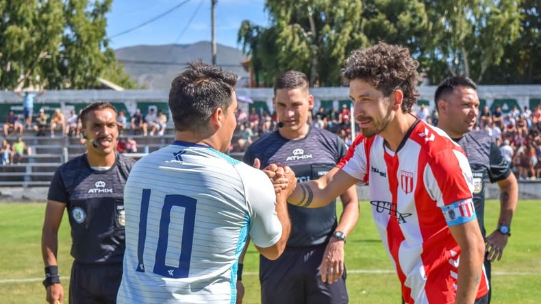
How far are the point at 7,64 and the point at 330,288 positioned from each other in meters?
46.0

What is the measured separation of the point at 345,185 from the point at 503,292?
554cm

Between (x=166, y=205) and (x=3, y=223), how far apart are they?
1656cm

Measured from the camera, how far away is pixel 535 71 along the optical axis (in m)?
51.2

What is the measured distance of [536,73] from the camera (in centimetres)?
5119

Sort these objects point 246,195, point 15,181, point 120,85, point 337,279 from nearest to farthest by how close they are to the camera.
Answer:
point 246,195
point 337,279
point 15,181
point 120,85

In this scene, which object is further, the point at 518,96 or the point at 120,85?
the point at 120,85

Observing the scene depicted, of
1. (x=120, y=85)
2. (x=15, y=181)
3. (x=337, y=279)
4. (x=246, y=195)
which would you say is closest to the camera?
(x=246, y=195)

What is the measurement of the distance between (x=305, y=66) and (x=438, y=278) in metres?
42.9

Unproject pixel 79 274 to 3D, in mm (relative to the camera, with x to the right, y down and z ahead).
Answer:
(-1594, 1028, 5445)

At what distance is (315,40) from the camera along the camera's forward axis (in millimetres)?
46594

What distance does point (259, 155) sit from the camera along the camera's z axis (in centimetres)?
584

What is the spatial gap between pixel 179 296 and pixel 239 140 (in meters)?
25.4

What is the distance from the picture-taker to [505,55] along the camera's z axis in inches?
1940

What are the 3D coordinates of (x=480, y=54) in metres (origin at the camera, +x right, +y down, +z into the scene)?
(14.99, -6.97, 46.53)

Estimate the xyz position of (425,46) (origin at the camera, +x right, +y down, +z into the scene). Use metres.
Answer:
(10.78, -7.36, 45.28)

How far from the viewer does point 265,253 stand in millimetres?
3473

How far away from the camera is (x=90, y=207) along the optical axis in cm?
545

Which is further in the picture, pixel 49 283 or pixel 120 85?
pixel 120 85

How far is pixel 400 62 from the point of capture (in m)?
3.93

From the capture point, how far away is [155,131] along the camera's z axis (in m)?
32.3

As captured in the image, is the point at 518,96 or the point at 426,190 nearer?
the point at 426,190

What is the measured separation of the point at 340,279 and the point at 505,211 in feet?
5.46
